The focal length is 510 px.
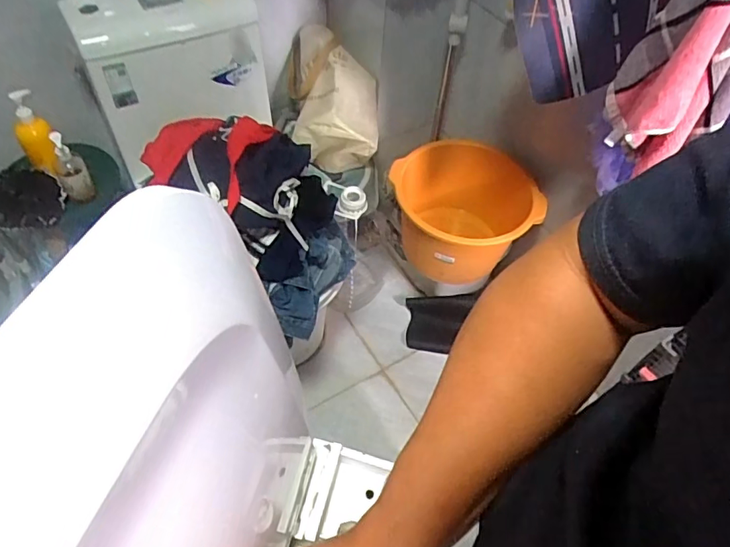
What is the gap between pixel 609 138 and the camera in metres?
0.774

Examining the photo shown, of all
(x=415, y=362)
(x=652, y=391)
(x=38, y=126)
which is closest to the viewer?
(x=652, y=391)

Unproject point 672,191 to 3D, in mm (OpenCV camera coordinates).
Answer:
(160, -42, 264)

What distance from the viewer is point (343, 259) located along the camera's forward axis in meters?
1.028

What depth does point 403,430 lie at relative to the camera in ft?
4.323

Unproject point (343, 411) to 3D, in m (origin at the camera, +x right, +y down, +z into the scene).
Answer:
(-0.056, 0.357, 1.317)

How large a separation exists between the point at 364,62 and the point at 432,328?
2.393ft

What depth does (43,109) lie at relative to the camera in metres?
1.021

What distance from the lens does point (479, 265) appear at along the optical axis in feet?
3.881

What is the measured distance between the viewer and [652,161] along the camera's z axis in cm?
74.6

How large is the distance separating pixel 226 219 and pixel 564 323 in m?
0.206

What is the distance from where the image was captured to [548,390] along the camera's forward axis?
1.012 ft

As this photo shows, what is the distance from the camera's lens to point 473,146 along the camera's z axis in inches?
46.30

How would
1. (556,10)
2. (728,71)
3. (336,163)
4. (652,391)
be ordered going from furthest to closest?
(336,163)
(556,10)
(728,71)
(652,391)

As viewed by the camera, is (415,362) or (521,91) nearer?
(521,91)

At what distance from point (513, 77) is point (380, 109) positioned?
0.311 meters

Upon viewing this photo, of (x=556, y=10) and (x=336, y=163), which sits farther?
(x=336, y=163)

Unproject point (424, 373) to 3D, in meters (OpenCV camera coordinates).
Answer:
(0.163, 0.272, 1.383)

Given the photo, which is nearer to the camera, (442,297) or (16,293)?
(16,293)

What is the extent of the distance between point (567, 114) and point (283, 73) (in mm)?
620

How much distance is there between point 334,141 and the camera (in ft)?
3.773

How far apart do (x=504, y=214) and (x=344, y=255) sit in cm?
50.8

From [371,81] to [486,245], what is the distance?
438mm
